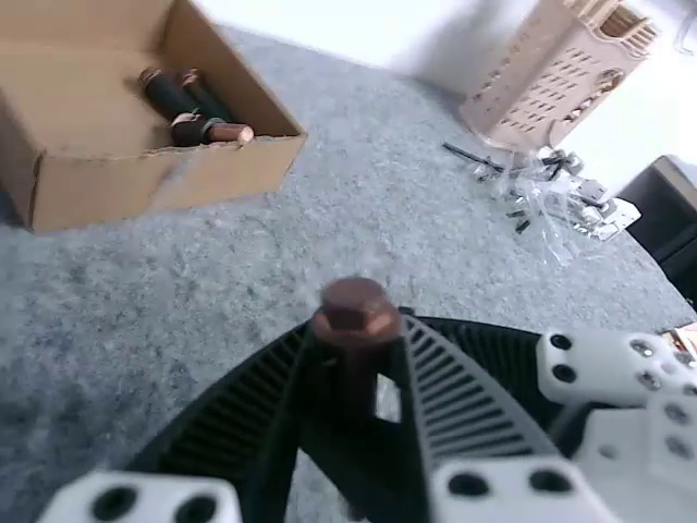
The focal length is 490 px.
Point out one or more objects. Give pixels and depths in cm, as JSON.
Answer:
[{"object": "pale slotted block", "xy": [555, 71], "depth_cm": 52.2}]

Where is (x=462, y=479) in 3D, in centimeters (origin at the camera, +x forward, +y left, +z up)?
(7.9, -1.8, -3.5)

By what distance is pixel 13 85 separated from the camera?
0.272 meters

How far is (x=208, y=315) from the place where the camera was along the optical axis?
0.241 meters

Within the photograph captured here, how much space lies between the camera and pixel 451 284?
35.9cm

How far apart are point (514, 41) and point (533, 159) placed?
140 mm

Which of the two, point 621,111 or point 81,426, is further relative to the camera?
point 621,111

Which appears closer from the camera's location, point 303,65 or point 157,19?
point 157,19

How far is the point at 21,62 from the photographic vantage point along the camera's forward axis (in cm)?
28.6

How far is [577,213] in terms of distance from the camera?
55.4cm

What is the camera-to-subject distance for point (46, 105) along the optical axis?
27.6cm

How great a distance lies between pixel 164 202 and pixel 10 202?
68mm

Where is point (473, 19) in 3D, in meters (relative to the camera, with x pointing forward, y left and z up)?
(0.567, -0.143, 0.278)

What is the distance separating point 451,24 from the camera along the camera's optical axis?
1.843ft

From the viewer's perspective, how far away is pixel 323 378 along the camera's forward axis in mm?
122

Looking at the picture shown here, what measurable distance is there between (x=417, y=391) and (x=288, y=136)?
239 mm

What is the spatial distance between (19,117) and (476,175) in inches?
16.10

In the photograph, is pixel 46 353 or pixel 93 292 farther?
pixel 93 292
